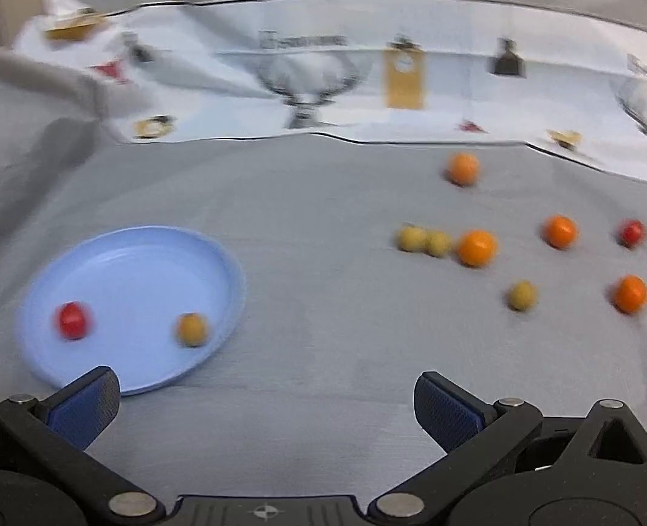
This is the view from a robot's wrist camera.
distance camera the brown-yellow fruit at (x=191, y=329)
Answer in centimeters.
Somewhere near 34 centimeters.

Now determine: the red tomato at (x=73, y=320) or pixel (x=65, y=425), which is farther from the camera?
It's the red tomato at (x=73, y=320).

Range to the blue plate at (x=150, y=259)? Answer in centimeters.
The blue plate at (x=150, y=259) sits about 42 centimeters away.

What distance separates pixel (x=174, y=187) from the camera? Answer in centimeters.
Somewhere near 53 centimeters.

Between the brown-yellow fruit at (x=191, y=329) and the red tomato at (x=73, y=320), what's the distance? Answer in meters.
Straight line: 0.10 meters.

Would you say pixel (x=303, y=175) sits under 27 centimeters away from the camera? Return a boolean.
False

